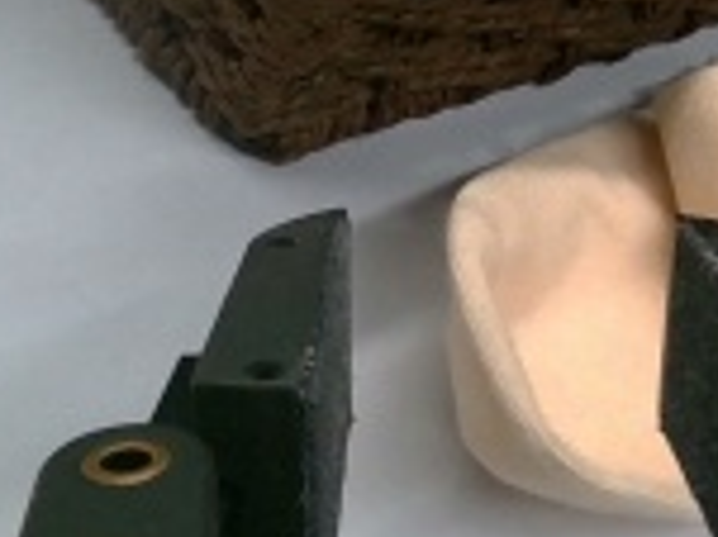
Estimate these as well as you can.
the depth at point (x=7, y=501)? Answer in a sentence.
The distance from the camera to point (x=7, y=501) is 5.2 in.

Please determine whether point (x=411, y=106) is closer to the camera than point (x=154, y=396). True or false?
false

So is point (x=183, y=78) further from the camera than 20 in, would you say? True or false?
false

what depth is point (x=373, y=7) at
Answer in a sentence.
From where the picture was taken, point (x=373, y=7) is about 6.9 in away.

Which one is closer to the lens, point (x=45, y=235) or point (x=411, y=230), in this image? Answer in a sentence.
Between point (x=45, y=235) and point (x=411, y=230), the one that comes first in depth is point (x=45, y=235).

